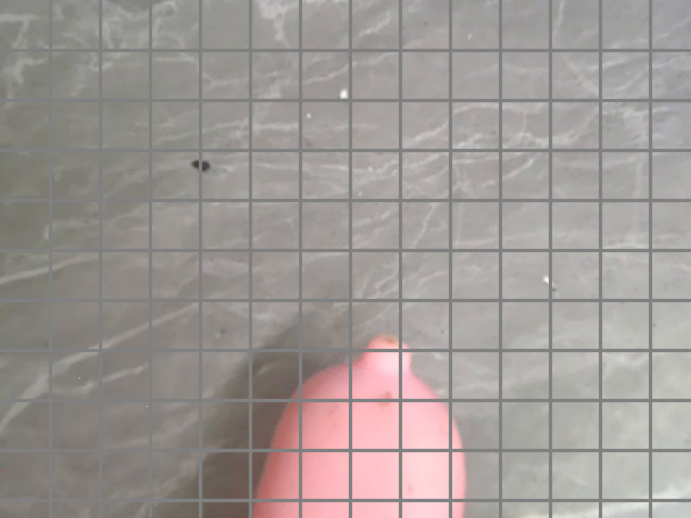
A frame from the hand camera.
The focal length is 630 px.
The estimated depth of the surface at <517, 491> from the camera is 11 cm.
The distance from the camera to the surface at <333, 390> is 9 cm.
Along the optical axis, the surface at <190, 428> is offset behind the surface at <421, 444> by 2 cm.
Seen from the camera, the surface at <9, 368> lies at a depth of 11 cm.
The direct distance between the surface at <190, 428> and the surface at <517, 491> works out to 6 cm.
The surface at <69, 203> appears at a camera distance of 12 cm.
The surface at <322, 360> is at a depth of 11 cm.
